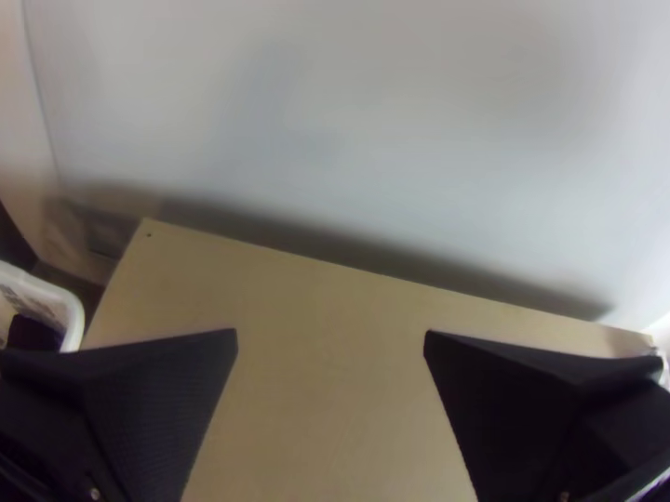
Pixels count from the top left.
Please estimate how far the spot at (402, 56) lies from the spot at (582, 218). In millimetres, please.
420
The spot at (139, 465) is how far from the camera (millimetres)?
48
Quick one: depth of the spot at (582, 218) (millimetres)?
445
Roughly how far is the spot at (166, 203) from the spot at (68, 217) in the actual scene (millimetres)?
394
